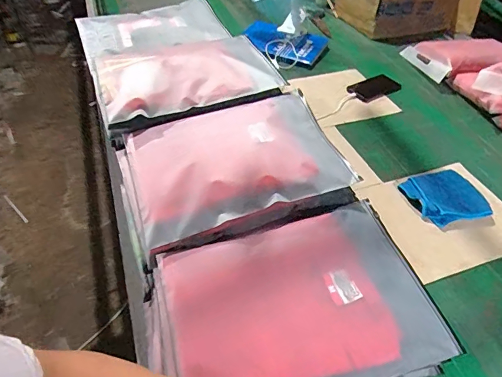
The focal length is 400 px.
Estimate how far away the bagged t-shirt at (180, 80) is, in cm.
83.1
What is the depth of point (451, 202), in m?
0.90
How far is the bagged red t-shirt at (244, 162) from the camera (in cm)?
68.3
